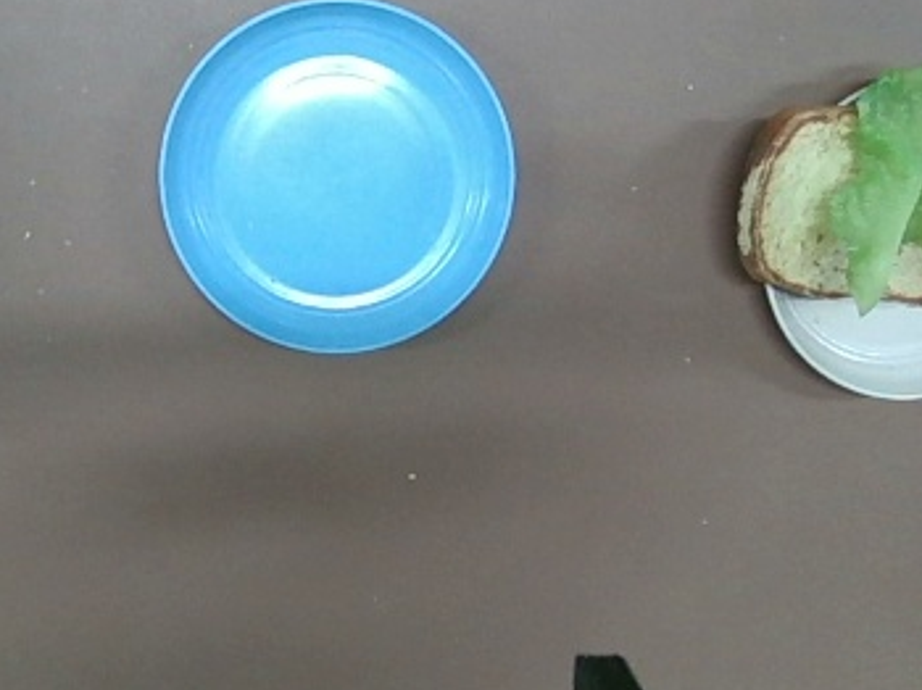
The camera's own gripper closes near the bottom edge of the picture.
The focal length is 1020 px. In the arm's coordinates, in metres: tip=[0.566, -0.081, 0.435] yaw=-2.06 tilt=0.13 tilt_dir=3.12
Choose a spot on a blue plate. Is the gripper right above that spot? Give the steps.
Blue plate: pixel (335, 146)
Spot straight below the gripper: (277, 244)
Error right in the picture ~ 0.035 m
Error up in the picture ~ 0.055 m
Picture right, in the arm's axes = (cos(yaw), sin(yaw)) = (cos(-2.06), sin(-2.06)) = (-0.470, -0.883)
Picture up, in the arm's axes = (-sin(yaw), cos(yaw)) = (0.883, -0.470)
Move = error right * picture right + error up * picture up = 0.035 * (-0.470, -0.883) + 0.055 * (0.883, -0.470) = (0.032, -0.057) m
Target = tip + move = (0.566, -0.081) + (0.032, -0.057) = (0.598, -0.138) m
Distance to move = sqrt(0.032**2 + (-0.057)**2) = 0.065 m
Lined up (within 0.02 m)? 0.065 >= 0.02, so no
